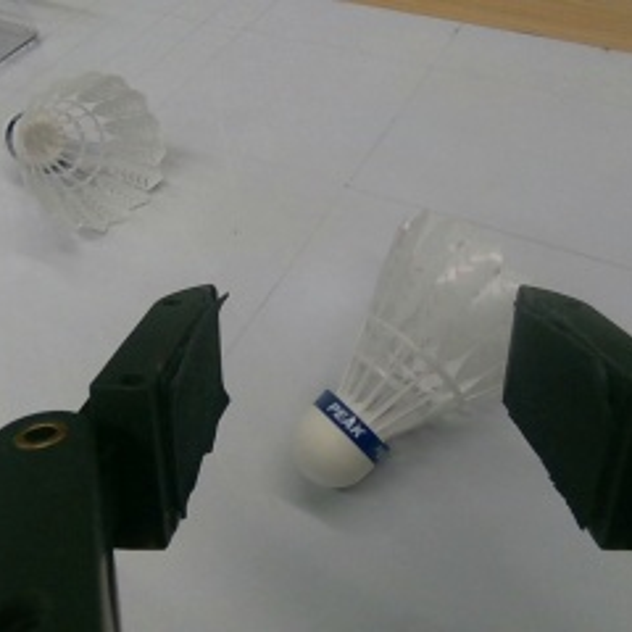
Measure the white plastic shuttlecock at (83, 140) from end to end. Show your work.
Actual span ≈ 6.4 cm
Edge pixels: (43, 92), (139, 207)
Span in the image = √((139 - 43)² + (207 - 92)²) = 150 px
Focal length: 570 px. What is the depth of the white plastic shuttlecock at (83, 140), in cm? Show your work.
Depth = focal length × actual span / span in the image = 570 × 6.4 / 150 = 24.3 cm
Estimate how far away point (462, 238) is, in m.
0.155
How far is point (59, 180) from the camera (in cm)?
26.9
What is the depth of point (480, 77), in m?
0.297
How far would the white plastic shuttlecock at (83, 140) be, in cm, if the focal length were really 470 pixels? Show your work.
Depth = focal length × actual span / span in the image = 470 × 6.4 / 150 = 20.1 cm
